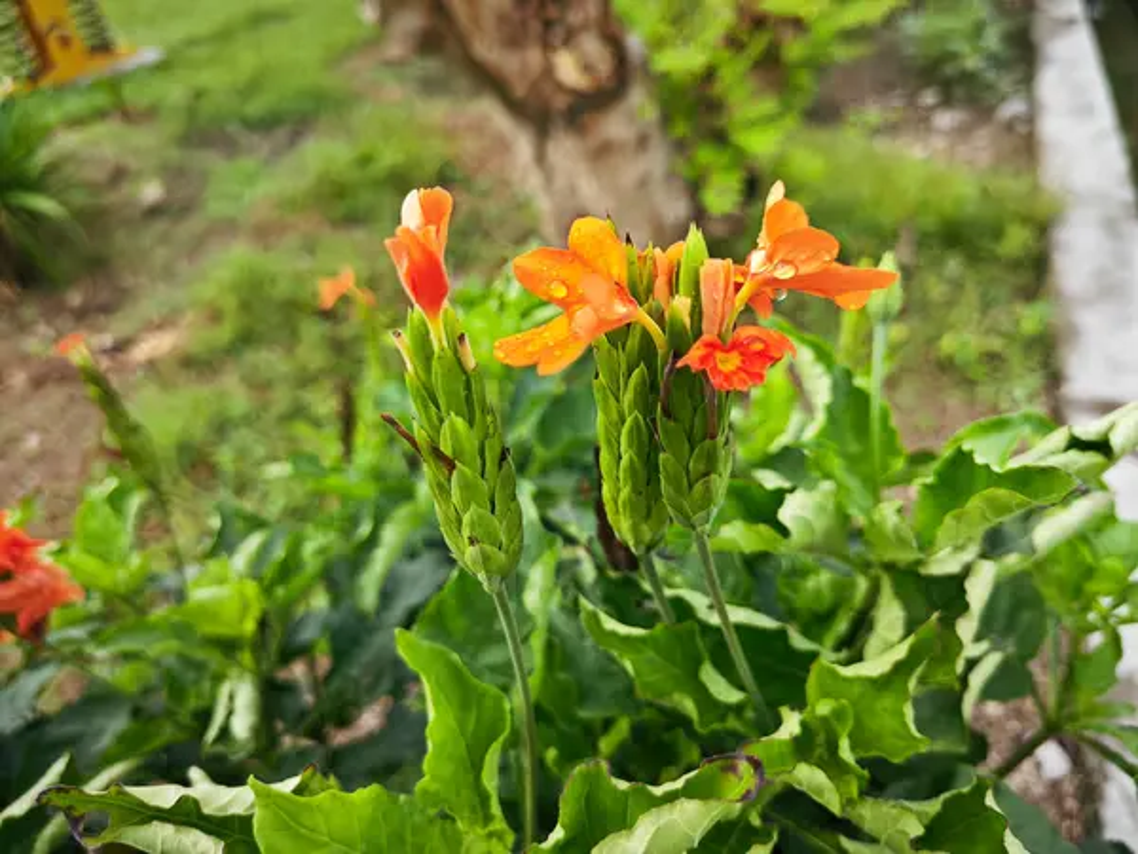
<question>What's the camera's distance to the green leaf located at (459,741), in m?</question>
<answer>It's roughly 0.346 m from the lens.</answer>
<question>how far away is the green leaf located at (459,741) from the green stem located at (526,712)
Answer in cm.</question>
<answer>Roughly 1.9 cm in a straight line.</answer>
